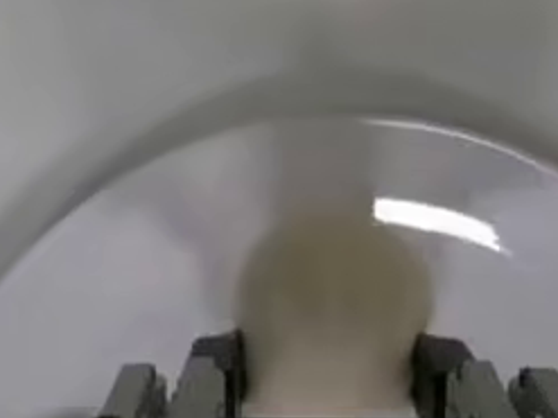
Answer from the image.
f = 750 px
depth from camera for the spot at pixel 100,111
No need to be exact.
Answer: It's roughly 28 cm from the lens.
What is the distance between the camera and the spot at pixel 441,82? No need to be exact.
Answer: Looks like 29 cm.
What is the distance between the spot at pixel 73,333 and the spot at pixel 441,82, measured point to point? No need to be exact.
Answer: About 17 cm apart.
